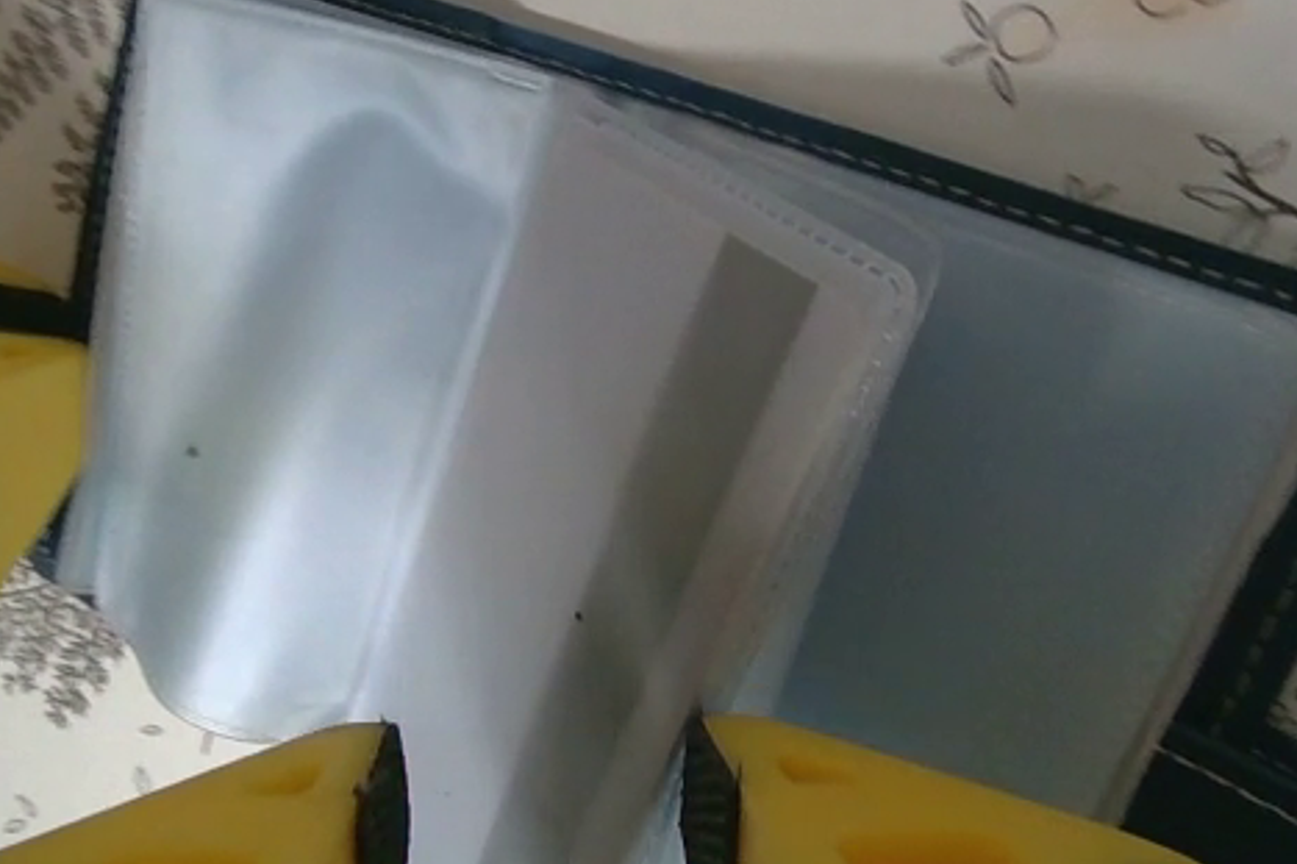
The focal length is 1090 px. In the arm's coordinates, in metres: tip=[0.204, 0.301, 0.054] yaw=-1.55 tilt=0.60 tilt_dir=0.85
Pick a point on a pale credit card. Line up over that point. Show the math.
Pale credit card: pixel (551, 579)
Spot straight below the gripper: (603, 718)
Gap right in the image ≈ -0.008 m
Gap up in the image ≈ 0.011 m
Image right, in the arm's axes = (cos(yaw), sin(yaw)) = (cos(-1.55), sin(-1.55)) = (0.021, -1.000)
Image up, in the arm's axes = (-sin(yaw), cos(yaw)) = (1.000, 0.021)
Move = gap right × image right + gap up × image up = -0.008 × (0.021, -1.000) + 0.011 × (1.000, 0.021) = (0.011, 0.008) m
Goal = tip + move = (0.204, 0.301) + (0.011, 0.008) = (0.215, 0.309) m
Length of the move = √(0.011² + 0.008²) = 0.014 m
Lined up before the move (within 0.02 m)? 0.014 < 0.02, so yes
